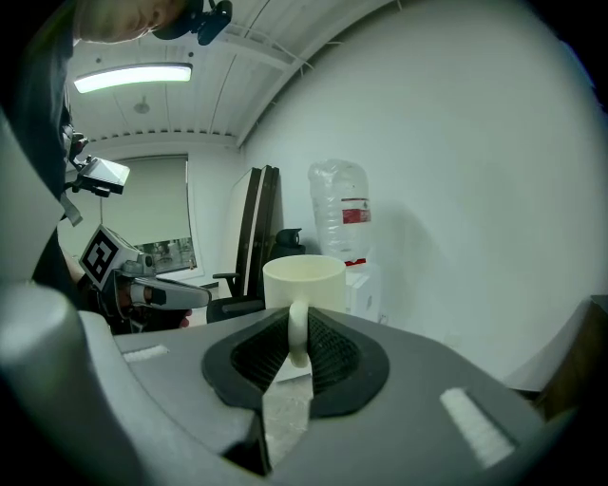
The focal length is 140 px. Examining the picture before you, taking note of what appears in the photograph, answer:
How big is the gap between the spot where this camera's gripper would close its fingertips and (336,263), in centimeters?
5.4

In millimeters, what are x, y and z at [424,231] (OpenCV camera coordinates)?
(605, -47, 595)

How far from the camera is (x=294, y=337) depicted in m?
0.100

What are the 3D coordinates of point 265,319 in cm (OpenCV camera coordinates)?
(-2.5, 5.1, 8.5)

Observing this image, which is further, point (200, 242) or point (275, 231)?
point (200, 242)

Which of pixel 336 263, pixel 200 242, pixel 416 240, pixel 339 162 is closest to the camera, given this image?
pixel 336 263

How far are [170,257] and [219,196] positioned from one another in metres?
1.326

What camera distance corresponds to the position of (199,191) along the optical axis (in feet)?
6.456

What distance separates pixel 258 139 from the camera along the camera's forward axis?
1.797 m

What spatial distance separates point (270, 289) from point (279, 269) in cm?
2.4

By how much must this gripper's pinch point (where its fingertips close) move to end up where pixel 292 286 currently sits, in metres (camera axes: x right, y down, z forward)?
(-0.002, -0.017, 0.002)

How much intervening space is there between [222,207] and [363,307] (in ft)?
8.128

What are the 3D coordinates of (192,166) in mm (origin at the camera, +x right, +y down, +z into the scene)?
(-1796, -1199, 1833)

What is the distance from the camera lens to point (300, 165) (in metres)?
1.230

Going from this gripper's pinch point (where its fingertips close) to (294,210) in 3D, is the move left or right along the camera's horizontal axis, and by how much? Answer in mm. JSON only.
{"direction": "left", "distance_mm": 85}

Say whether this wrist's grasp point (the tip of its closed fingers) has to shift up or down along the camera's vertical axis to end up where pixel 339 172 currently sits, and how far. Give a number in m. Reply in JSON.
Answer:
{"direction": "up", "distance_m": 0.312}

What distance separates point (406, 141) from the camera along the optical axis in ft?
1.897

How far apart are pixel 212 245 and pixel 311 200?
6.211ft

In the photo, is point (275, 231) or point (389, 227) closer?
point (389, 227)

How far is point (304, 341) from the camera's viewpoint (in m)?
0.101

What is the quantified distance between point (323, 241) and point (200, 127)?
2.671 meters

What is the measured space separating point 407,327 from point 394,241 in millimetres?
539

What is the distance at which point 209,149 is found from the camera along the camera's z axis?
76.95 inches

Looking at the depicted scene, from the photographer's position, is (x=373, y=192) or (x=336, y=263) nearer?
(x=336, y=263)

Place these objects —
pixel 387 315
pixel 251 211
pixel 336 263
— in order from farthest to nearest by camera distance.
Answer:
pixel 251 211
pixel 387 315
pixel 336 263

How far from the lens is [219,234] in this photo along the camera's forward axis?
222.2 cm

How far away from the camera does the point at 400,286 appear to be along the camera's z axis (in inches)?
28.08
